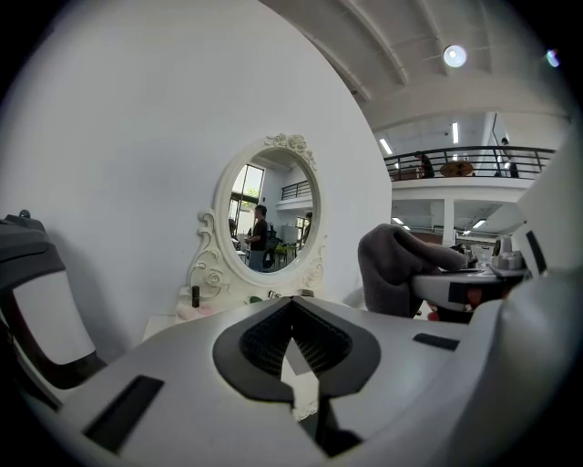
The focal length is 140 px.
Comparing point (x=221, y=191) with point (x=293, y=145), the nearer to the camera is point (x=221, y=191).
